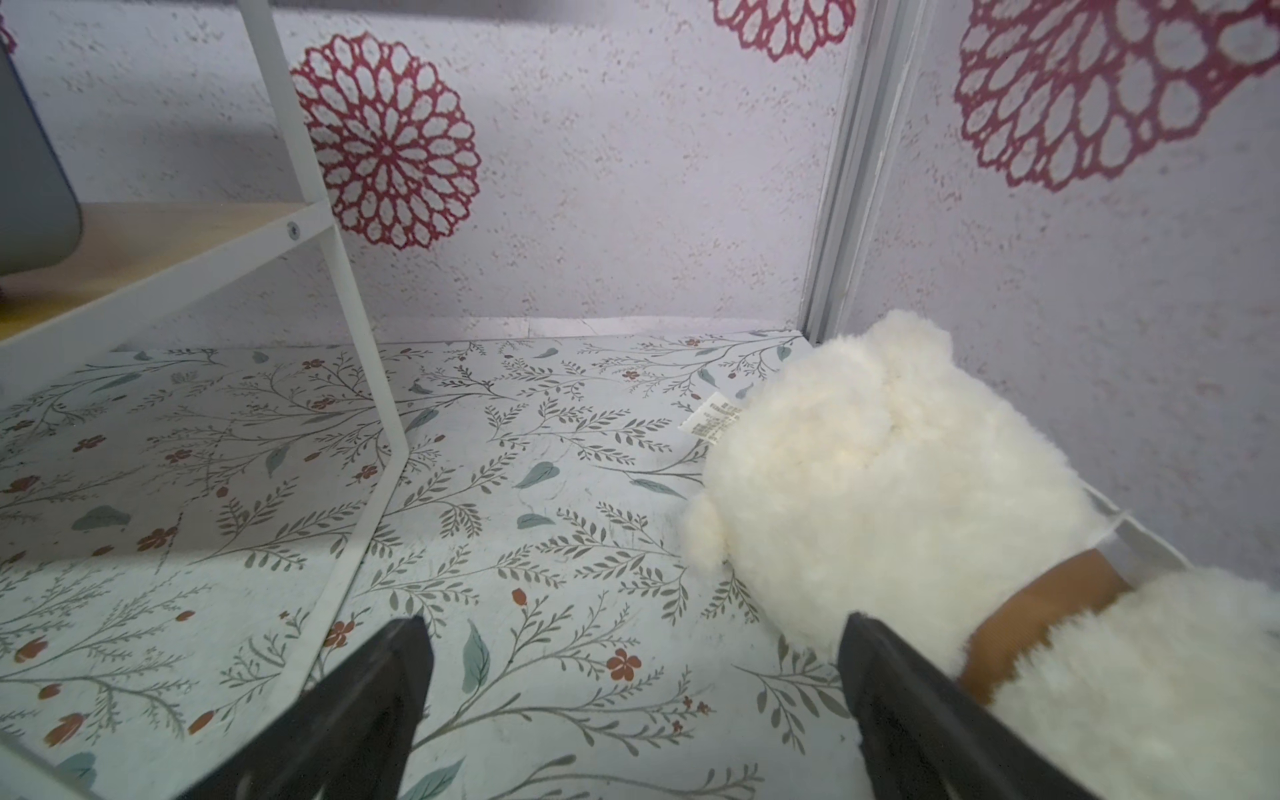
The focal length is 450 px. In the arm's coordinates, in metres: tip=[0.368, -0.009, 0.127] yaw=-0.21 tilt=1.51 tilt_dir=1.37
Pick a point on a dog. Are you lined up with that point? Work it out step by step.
Dog: pixel (865, 485)
Where the gripper would land, going straight down: below the image
Error right in the image ≈ 0.092 m
Error up in the image ≈ 0.084 m
Image right, in the arm's axes = (cos(yaw), sin(yaw)) = (cos(-0.21), sin(-0.21)) = (0.978, -0.208)
Image up, in the arm's axes = (-sin(yaw), cos(yaw)) = (0.208, 0.978)
Move = error right · image right + error up · image up = 0.092 · (0.978, -0.208) + 0.084 · (0.208, 0.978) = (0.107, 0.063) m
Target = tip + move = (0.368, -0.009) + (0.107, 0.063) = (0.475, 0.054) m
Length of the move = √(0.107² + 0.063²) = 0.124 m
Lined up (within 0.02 m)? 0.124 ≥ 0.02, so no
